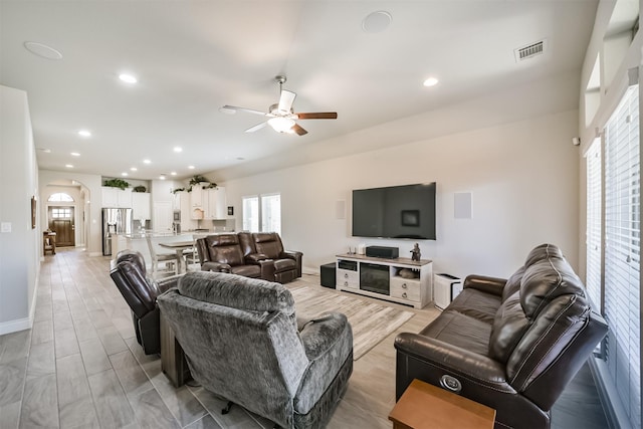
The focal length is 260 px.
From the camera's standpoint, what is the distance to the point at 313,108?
361cm

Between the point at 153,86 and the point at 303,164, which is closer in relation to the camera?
the point at 153,86

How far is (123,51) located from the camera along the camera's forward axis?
7.88ft

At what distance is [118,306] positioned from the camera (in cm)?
387

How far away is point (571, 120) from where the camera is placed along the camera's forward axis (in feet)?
10.4

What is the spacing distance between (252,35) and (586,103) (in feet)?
11.0

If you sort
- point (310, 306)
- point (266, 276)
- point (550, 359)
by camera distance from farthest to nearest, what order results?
point (266, 276), point (310, 306), point (550, 359)

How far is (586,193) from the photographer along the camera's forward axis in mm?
2775

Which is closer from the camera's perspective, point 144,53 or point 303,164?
point 144,53

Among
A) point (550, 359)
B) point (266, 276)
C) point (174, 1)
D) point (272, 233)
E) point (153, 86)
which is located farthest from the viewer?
point (272, 233)

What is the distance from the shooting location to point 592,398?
1.91 meters

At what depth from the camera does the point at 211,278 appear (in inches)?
59.6

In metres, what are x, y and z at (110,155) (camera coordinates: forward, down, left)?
(6.38, -1.45, 5.17)

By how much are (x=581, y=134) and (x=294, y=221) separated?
517 cm

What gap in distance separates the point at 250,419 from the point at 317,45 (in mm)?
2950

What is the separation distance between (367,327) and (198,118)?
386 centimetres

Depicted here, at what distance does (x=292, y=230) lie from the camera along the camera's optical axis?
6551mm

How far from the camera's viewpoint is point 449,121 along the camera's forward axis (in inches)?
148

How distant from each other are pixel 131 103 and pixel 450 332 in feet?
14.8

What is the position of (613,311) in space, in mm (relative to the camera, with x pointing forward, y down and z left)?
(1771, 662, -1984)

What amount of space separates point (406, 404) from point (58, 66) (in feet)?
13.5

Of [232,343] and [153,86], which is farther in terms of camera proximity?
[153,86]

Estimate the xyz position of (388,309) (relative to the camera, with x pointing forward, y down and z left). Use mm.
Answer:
(3730, 1366, -956)
